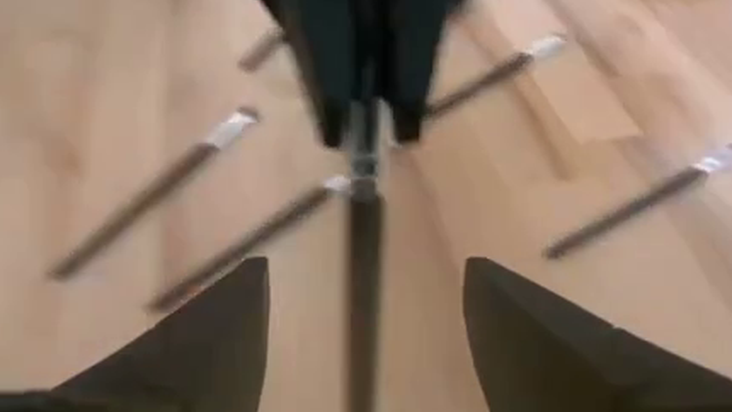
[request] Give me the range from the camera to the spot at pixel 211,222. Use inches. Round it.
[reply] 11 inches
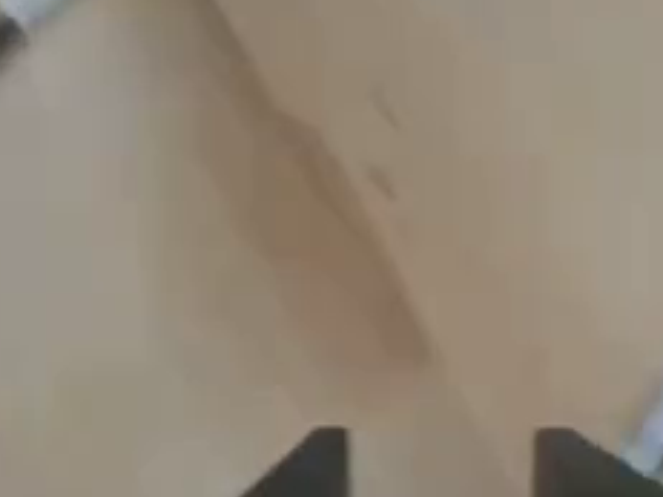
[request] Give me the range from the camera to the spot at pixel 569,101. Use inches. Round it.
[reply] 8 inches
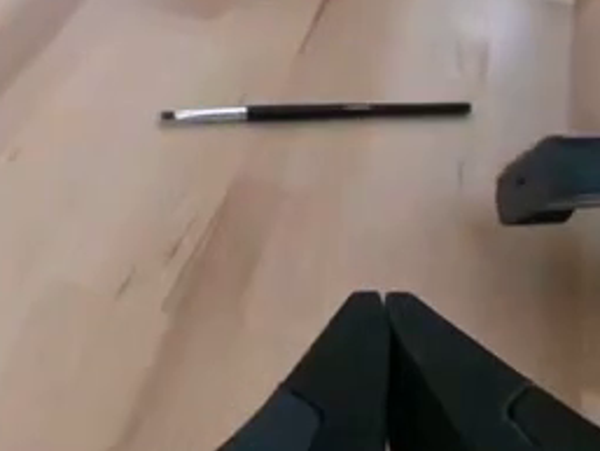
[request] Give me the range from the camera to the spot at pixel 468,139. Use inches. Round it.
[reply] 13 inches
